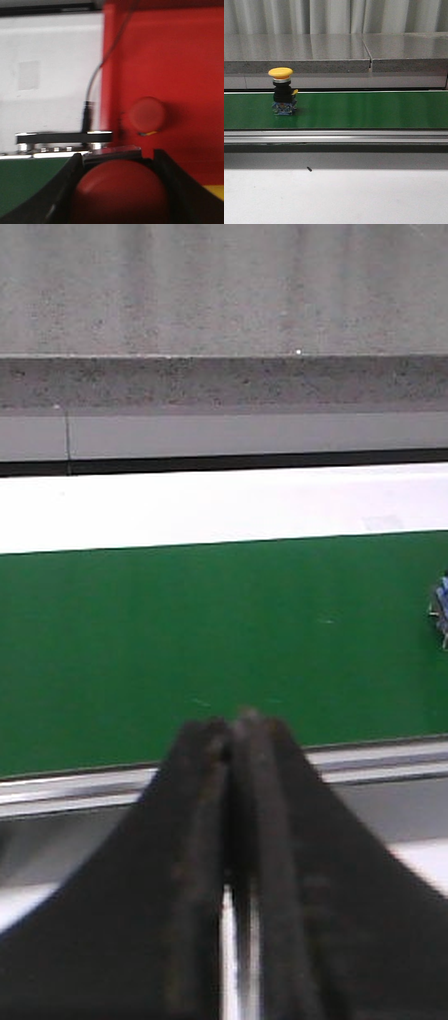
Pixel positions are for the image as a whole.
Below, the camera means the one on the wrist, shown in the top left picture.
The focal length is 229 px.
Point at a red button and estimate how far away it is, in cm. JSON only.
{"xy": [120, 191], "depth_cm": 8.5}
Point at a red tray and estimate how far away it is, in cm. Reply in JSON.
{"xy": [211, 69], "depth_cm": 31.0}
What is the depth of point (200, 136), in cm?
30.0
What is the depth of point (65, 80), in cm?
32.1
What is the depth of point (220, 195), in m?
0.291
